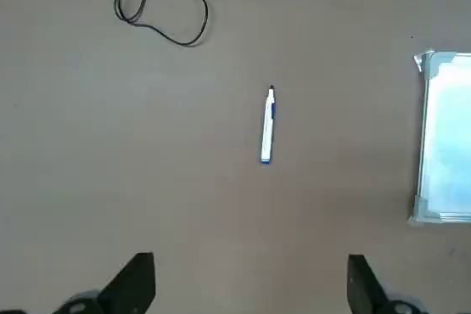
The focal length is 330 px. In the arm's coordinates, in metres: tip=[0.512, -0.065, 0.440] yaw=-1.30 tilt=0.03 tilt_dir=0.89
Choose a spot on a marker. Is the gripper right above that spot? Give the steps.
Marker: at (267, 126)
Where the gripper would land: (274, 155)
Offset right in the image ≈ -0.012 m
Offset up in the image ≈ 0.053 m
Image right, in the arm's axes = (cos(yaw), sin(yaw)) = (cos(-1.30), sin(-1.30)) = (0.267, -0.964)
Image up, in the arm's axes = (-sin(yaw), cos(yaw)) = (0.964, 0.267)
Move = offset right × image right + offset up × image up = -0.012 × (0.267, -0.964) + 0.053 × (0.964, 0.267) = (0.048, 0.026) m
Target = tip + move = (0.512, -0.065) + (0.048, 0.026) = (0.560, -0.039) m
Length of the move = √(0.048² + 0.026²) = 0.055 m
Lined up (within 0.02 m)? 0.055 ≥ 0.02, so no
